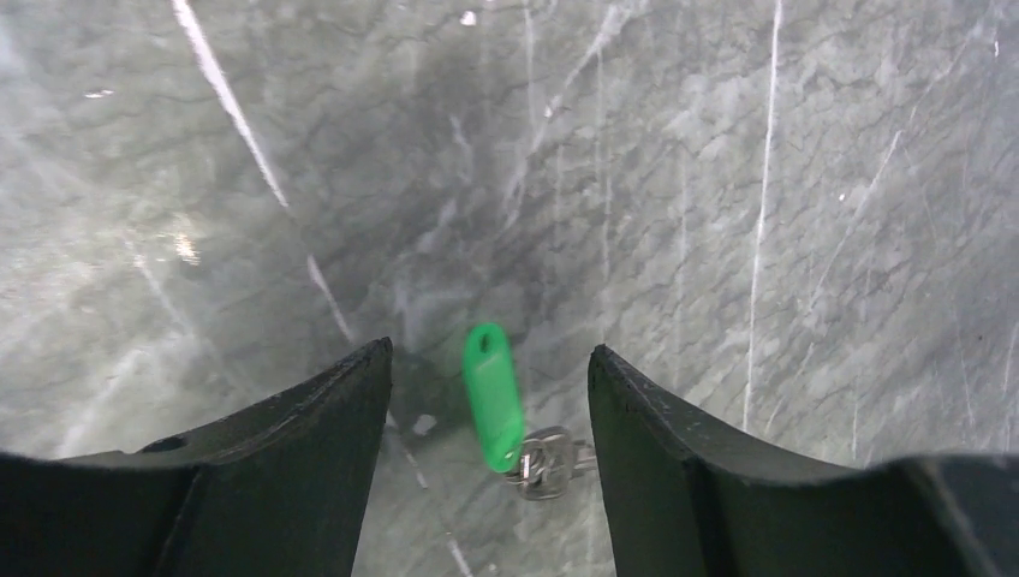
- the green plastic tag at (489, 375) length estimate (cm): 4.9
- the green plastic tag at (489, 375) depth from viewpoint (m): 0.162
